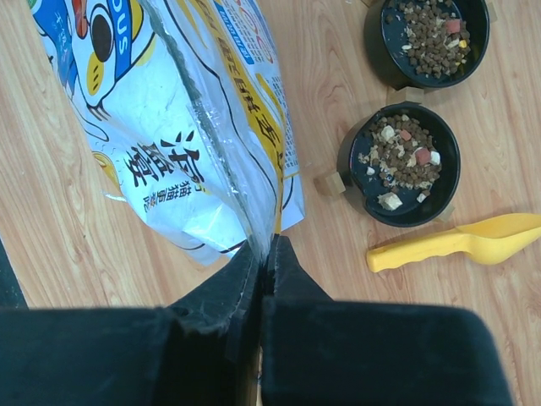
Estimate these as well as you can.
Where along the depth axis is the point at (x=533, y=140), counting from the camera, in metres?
0.459 m

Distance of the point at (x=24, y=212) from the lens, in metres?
0.347 m

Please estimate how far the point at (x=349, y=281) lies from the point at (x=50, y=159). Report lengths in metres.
0.337 m

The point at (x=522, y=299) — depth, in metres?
0.468 m

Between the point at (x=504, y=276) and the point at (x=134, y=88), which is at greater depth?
The point at (x=504, y=276)

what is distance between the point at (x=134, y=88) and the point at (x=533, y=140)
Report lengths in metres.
0.500 m

